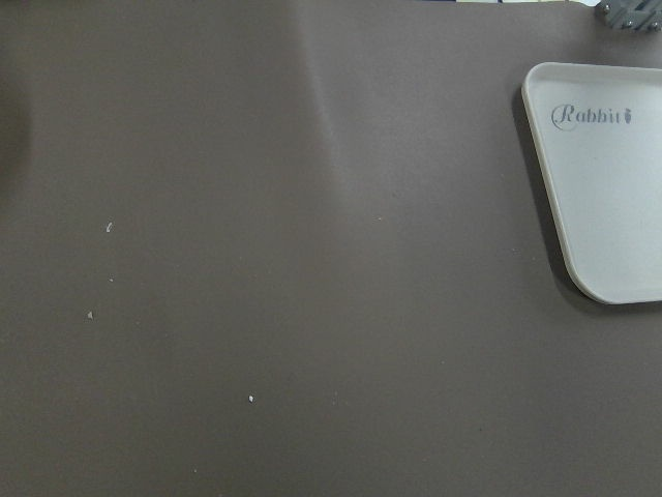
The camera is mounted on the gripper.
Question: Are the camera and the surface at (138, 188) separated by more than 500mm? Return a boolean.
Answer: False

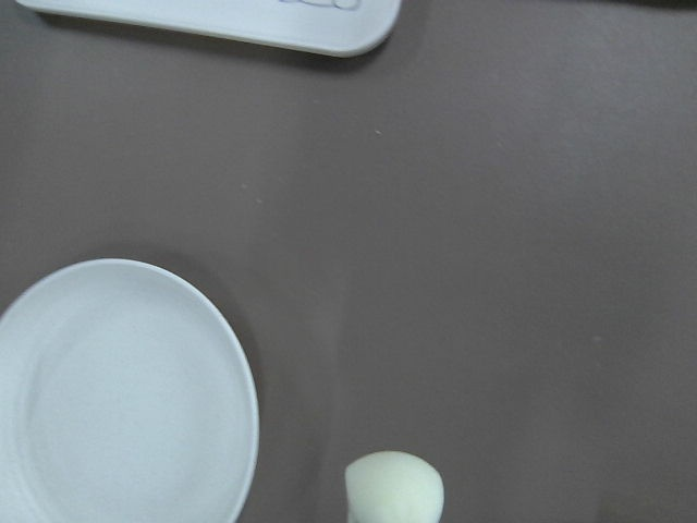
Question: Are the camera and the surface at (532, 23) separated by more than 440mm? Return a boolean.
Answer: False

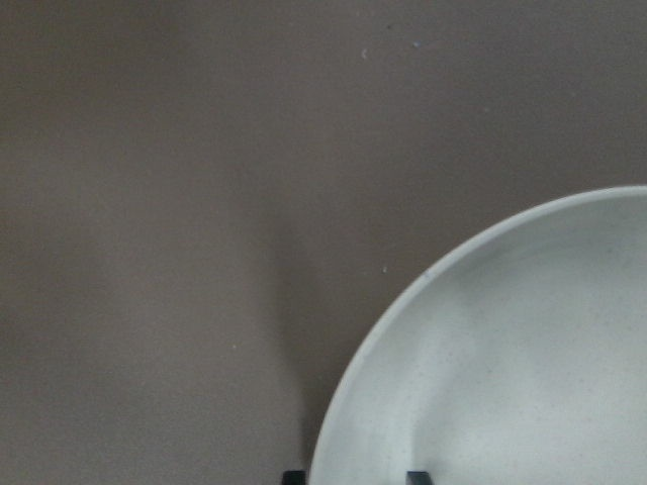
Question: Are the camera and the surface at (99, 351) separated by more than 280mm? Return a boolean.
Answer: False

